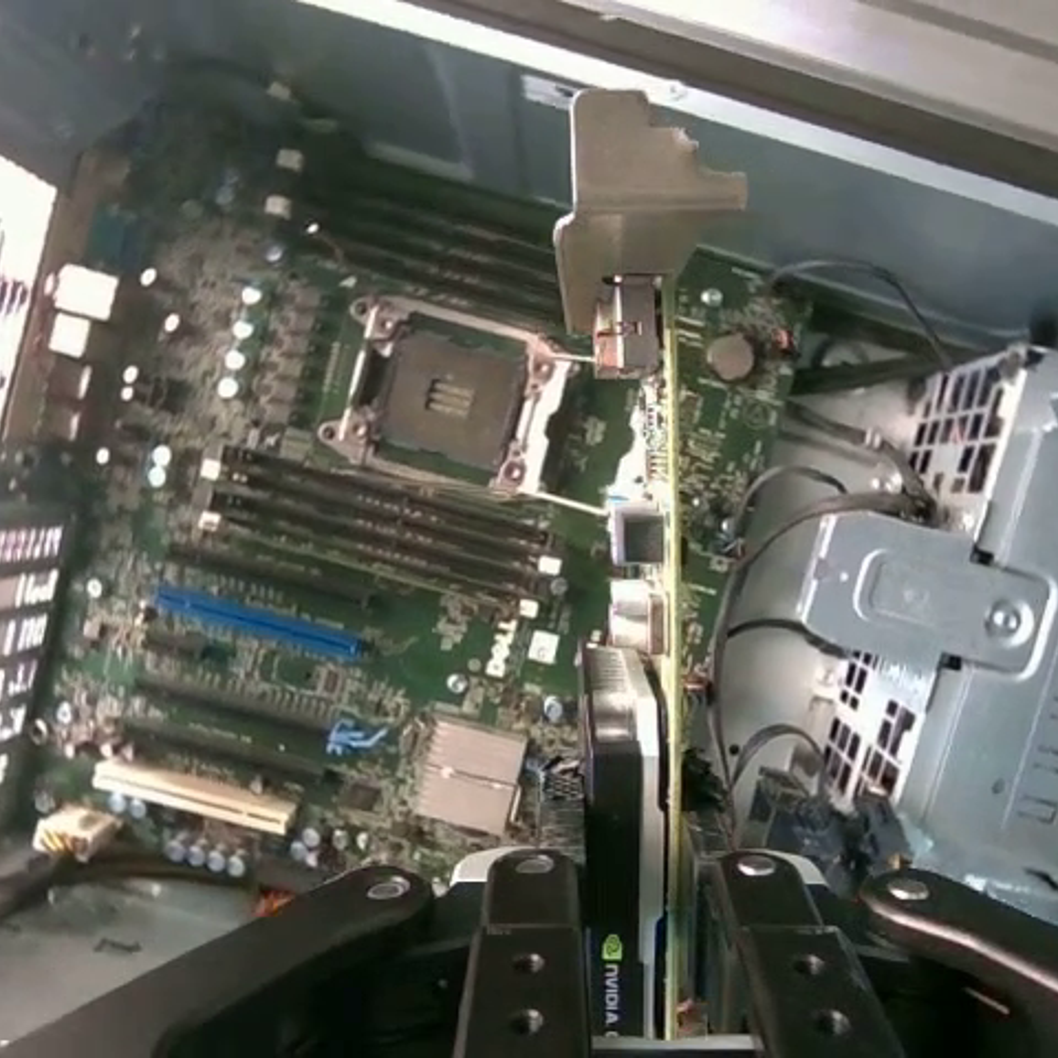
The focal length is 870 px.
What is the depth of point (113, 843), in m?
0.382
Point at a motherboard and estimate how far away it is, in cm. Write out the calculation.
Location: (373, 508)
Endpoints: (310, 872), (462, 186)
Size in pixels = √((462 - 310)² + (872 - 186)²) = 703 px
True size ≈ 30.8 cm
Depth = focal length × true size / size in pixels = 870 × 30.8 / 703 = 38.1 cm
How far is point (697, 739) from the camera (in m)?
0.395
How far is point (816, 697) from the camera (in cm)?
41.1
